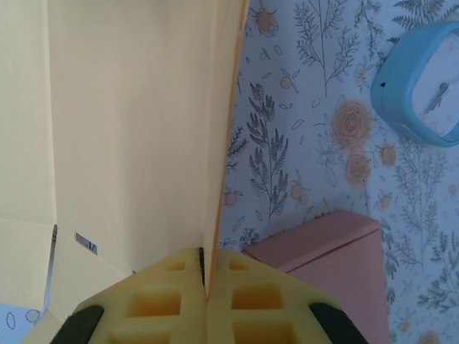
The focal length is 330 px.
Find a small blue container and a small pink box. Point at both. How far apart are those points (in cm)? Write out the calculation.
Small blue container: pixel (397, 77), depth ≈ 26.2 cm
Small pink box: pixel (334, 251), depth ≈ 24.1 cm
Offset across the image ≈ 14.5 cm
Depth offset = 26.2 - 24.1 = 2.1 cm
Straight-line distance = √(offset across the image² + depth offset²) = √(14.5² + 2.1²) = 14.7 cm
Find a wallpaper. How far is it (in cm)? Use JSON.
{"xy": [313, 153], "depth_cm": 27.4}
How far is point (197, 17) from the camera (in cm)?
9.6
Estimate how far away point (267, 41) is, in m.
0.246
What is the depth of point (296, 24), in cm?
25.4
